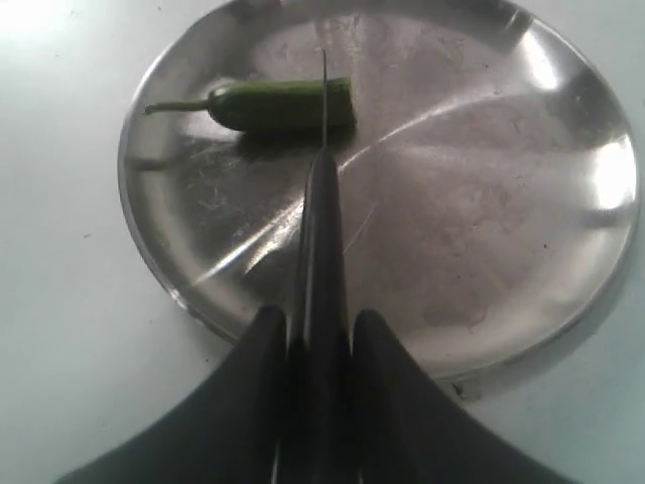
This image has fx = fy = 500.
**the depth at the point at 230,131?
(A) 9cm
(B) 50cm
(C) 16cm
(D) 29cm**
D

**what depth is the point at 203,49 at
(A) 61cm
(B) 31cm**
B

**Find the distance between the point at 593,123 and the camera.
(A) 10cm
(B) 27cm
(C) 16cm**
B

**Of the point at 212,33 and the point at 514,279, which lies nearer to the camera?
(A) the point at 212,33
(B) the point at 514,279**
B

